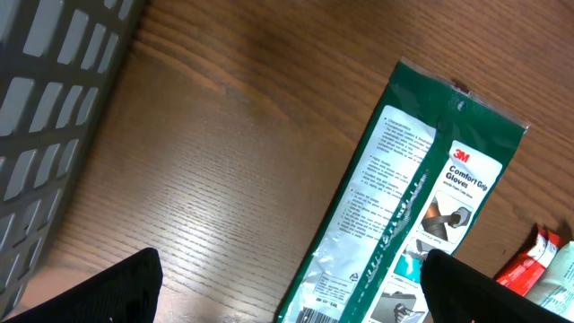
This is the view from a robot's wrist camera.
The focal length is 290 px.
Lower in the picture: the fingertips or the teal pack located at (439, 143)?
The fingertips are lower in the picture.
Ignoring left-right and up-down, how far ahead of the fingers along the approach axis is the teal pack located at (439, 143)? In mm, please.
Moving straight along its axis, the tool tip reaches the level of the teal pack located at (439, 143) after 166 mm.
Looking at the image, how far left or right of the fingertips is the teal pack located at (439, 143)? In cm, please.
The off-center distance of the teal pack located at (439, 143) from the gripper centerline is 13 cm right.
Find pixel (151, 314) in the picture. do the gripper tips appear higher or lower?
The gripper tips are higher in the picture.
